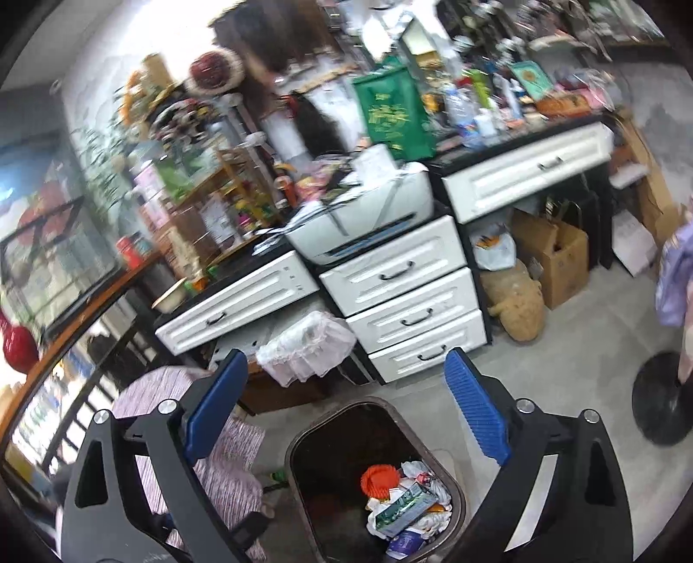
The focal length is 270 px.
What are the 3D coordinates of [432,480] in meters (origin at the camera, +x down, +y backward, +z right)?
(0.396, -0.401, 0.169)

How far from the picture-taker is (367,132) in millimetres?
762

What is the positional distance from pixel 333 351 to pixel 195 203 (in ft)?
2.681

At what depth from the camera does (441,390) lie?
908mm

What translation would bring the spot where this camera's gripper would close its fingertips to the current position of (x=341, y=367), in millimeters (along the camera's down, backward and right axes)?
(334, -970, -28)

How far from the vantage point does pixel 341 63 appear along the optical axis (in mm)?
817

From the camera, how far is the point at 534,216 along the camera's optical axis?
88.9cm

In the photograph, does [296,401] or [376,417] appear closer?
[376,417]

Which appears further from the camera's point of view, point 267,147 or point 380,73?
point 267,147

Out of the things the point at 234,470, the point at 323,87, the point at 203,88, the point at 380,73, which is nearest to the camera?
the point at 234,470

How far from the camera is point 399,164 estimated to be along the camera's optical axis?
2.267ft

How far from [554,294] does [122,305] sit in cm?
241.4

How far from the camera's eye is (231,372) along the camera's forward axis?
0.307 feet

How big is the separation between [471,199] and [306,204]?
0.508 meters

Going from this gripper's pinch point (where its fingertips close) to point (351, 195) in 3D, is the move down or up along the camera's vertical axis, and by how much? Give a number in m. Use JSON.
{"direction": "up", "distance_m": 0.255}

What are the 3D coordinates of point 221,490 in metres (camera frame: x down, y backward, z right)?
(0.259, -0.223, -0.156)

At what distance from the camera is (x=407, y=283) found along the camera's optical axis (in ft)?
2.678

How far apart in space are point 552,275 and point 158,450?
3.760ft

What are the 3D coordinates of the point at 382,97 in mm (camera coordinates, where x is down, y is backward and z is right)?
(-548, -655, 104)

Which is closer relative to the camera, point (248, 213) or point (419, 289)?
point (419, 289)

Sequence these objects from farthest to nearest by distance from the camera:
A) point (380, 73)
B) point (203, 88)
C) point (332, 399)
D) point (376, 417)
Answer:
point (332, 399), point (203, 88), point (380, 73), point (376, 417)

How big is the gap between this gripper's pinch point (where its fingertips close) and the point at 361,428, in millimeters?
397

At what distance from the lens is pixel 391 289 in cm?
82.8

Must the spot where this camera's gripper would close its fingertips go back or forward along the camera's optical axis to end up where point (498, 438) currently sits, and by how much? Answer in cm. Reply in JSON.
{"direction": "back", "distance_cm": 7.1}

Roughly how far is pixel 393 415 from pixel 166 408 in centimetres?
36.9

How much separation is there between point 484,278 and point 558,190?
0.586 metres

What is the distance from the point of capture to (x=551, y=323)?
0.845m
